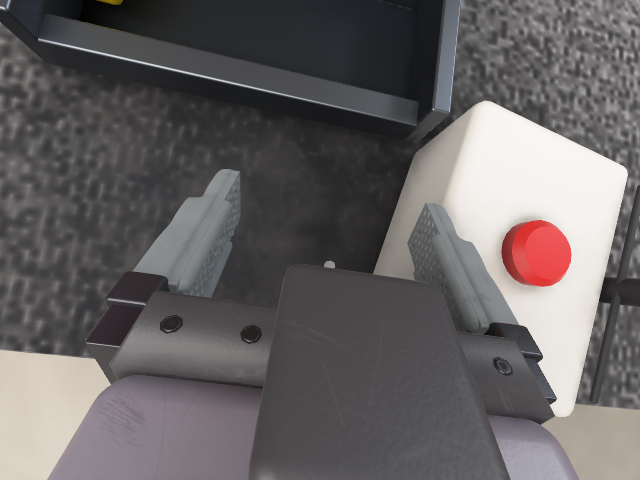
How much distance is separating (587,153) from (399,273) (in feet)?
0.438

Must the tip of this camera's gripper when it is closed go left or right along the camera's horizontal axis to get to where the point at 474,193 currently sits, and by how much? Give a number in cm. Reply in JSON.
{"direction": "right", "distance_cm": 8.0}

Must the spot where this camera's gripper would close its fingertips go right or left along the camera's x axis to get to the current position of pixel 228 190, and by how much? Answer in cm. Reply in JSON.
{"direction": "left", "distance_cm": 4.6}

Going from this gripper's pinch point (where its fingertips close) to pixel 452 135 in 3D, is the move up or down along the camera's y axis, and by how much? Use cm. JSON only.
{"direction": "up", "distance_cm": 5.1}

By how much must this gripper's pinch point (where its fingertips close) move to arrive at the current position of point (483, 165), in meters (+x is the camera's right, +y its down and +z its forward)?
(0.087, -0.026, 0.009)

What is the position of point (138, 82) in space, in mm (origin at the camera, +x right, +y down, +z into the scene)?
(-132, -114, 214)

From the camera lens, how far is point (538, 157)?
0.172 metres

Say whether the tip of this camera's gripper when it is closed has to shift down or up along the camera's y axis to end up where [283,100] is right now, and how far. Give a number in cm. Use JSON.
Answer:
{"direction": "up", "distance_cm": 8.3}

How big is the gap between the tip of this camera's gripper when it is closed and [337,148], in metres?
0.111

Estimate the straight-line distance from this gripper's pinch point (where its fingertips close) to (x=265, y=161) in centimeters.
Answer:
10.6

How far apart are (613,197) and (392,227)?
13.3cm

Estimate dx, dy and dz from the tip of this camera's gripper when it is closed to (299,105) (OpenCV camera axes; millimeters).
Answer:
(-20, -81, 56)

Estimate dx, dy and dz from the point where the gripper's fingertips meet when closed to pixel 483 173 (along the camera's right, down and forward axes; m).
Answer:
(0.087, -0.021, 0.008)

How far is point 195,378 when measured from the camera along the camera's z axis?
59mm

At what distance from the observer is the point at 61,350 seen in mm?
205

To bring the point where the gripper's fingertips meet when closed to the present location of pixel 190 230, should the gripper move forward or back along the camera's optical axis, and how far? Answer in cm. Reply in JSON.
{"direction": "back", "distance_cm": 5.3}

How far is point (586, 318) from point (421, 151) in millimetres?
152

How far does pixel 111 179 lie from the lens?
220 millimetres

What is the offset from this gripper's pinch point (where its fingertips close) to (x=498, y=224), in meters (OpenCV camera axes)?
(0.094, 0.008, 0.007)

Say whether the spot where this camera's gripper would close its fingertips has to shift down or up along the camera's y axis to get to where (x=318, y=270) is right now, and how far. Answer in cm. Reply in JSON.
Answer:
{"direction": "down", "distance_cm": 2.2}
